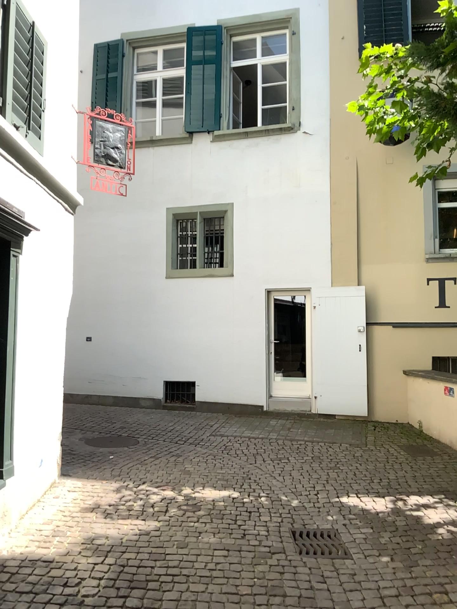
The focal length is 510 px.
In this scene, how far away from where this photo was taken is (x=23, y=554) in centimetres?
335

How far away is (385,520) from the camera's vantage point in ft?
13.7

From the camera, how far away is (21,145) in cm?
402

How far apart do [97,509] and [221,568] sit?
4.55 ft

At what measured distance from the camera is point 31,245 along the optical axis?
4230 mm

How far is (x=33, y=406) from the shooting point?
4.34 metres

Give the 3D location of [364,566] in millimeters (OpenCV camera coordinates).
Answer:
(903, 1766, 3400)

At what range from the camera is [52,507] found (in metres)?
4.22

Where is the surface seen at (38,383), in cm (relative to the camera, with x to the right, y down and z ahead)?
(-165, 69, 438)

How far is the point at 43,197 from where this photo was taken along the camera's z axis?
444 centimetres

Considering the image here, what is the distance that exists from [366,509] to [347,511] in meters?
0.18

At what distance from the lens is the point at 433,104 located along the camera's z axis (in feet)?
13.0

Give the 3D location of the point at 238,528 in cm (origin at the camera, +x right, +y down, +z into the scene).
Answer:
(7, 178, 399)

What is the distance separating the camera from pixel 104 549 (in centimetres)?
349
